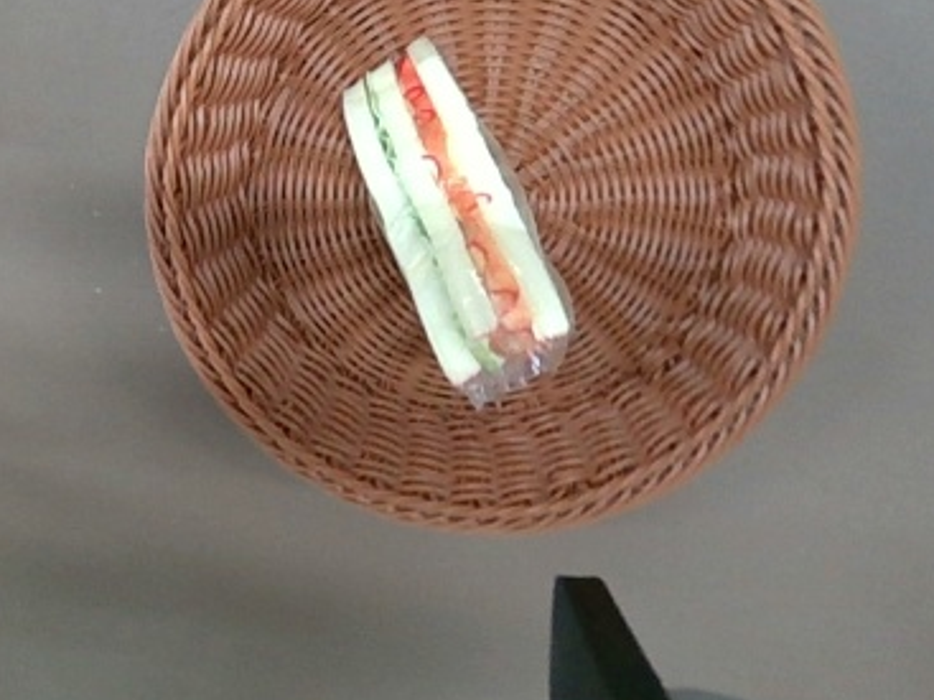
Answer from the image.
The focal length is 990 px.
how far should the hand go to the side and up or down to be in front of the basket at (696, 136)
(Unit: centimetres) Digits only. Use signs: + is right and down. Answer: (+17.0, -6.6)
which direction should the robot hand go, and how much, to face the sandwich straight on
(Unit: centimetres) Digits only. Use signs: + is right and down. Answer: (+5.5, -3.4)
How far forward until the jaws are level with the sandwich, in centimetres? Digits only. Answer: 21.7
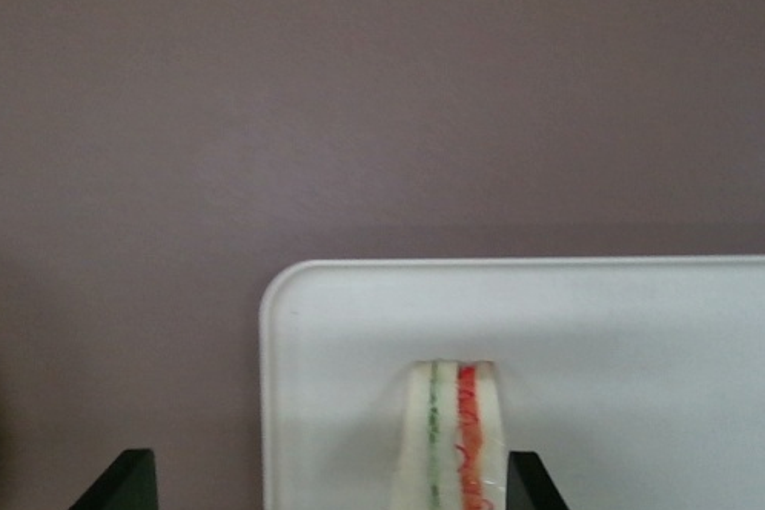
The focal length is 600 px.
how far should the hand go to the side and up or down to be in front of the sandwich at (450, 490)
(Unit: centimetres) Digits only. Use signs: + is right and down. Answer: (+4.9, +8.3)
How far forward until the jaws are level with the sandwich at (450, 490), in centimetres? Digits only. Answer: 12.6
